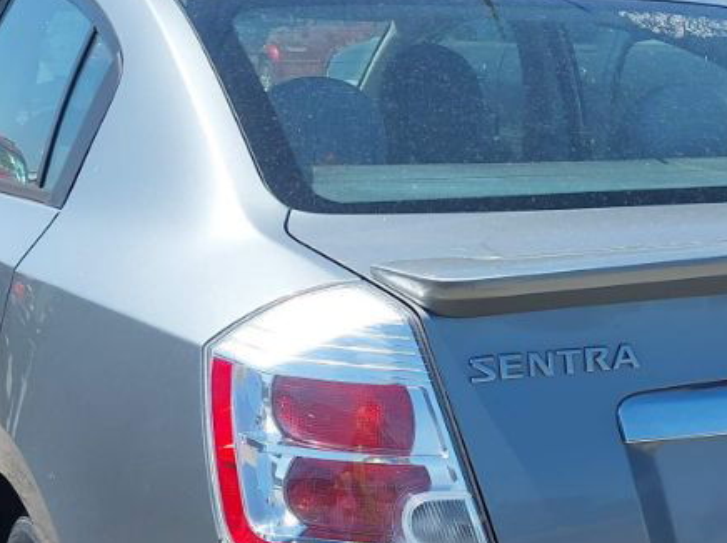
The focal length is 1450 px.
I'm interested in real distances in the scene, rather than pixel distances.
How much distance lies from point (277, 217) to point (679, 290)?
64cm

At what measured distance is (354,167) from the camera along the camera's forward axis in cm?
249

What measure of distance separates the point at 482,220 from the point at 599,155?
1.61 ft

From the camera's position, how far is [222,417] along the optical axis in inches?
78.8

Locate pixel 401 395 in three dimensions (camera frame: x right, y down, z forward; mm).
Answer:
(50, 164, 1907)

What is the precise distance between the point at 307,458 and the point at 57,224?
3.36 ft

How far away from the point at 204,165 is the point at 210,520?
684 millimetres

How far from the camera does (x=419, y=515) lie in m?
1.89

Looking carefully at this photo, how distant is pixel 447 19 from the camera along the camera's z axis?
2.94m

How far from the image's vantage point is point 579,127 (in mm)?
2799

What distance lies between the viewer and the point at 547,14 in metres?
3.08

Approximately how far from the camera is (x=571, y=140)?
9.06ft

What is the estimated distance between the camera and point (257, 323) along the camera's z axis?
2.04 metres

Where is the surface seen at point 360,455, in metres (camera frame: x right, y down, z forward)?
(0.00, 0.24, 1.91)

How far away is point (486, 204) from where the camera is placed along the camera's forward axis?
2.43 metres

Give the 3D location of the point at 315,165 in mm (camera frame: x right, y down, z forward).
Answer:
(-78, -175, 2463)

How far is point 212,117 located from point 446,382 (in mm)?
813

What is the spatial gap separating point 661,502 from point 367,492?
0.41 meters
